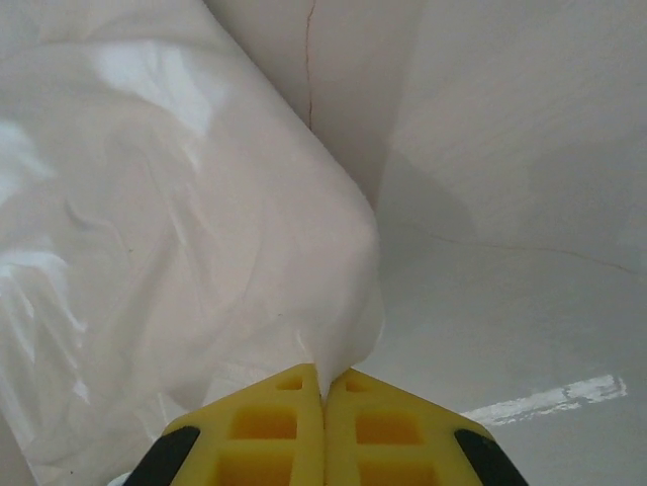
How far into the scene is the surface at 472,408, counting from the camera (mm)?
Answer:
150
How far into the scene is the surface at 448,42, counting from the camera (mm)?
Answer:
137
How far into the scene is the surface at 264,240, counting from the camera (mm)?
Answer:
176
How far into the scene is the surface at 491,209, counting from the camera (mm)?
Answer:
138
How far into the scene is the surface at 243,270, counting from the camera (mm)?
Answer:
187
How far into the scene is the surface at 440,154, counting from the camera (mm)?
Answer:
144
